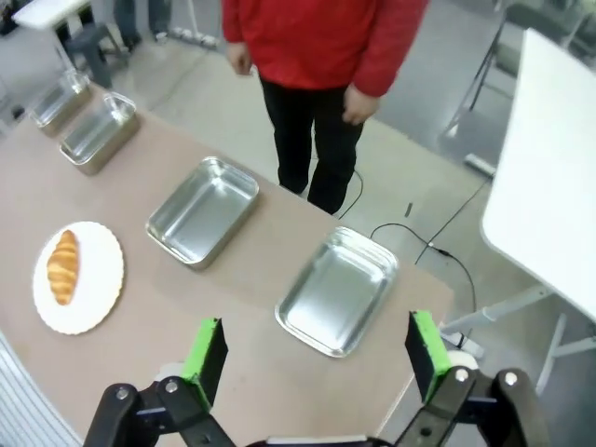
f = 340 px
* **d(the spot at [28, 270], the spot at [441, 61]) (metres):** 2.7
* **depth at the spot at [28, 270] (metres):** 0.5
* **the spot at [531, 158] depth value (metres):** 0.7
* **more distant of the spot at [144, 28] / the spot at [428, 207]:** spot at [144, 28]
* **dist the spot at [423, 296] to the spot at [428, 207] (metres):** 1.2
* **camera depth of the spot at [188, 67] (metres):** 2.1
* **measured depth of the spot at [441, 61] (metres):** 2.2
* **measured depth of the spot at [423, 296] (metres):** 0.5
